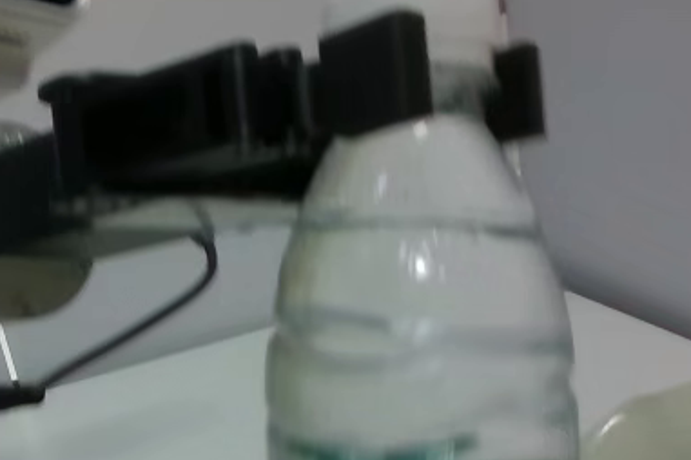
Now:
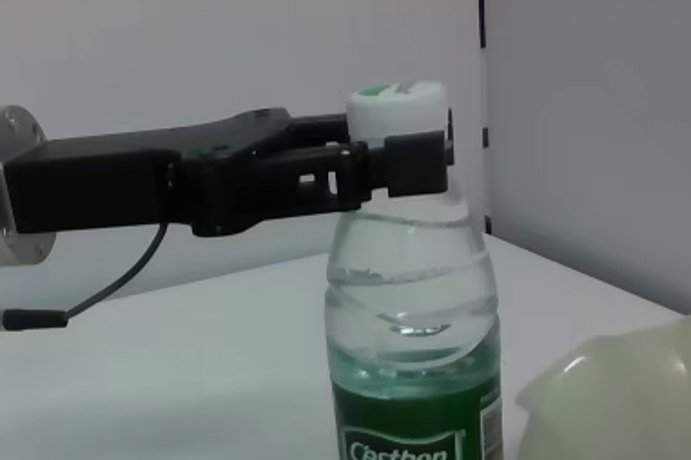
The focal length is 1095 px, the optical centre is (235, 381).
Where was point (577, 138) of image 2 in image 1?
[608, 179]
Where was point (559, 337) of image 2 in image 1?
[600, 385]
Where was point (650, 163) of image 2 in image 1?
[682, 204]
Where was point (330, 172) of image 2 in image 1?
moved
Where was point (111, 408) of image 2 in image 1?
out of view
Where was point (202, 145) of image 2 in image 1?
moved
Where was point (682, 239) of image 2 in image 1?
out of view
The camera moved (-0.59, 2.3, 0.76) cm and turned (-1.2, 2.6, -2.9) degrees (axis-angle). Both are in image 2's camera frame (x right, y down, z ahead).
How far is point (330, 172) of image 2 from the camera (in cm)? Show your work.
Match in image 1: it moved, so can't triangulate
Estimated depth ≈ 34.2 cm
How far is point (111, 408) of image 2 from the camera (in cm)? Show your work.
Match in image 1: out of view, so can't triangulate
Estimated depth ≈ 60.8 cm
